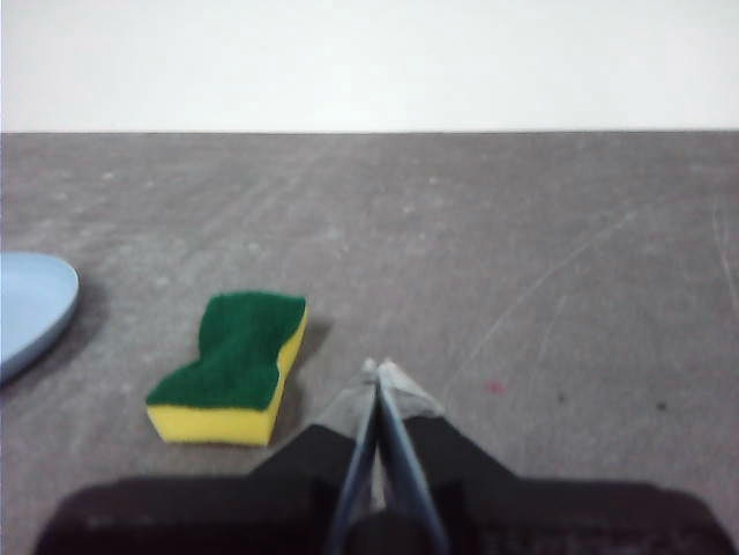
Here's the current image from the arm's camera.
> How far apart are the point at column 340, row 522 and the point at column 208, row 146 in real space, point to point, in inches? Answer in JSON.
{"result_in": 30.6}
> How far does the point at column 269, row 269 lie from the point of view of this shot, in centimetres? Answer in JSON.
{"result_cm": 44.6}
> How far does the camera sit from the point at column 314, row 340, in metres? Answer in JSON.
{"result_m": 0.359}
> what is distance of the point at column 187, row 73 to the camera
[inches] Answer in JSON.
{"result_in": 31.3}
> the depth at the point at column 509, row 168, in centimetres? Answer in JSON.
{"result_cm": 61.8}
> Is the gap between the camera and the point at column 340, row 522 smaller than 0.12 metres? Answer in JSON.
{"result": true}
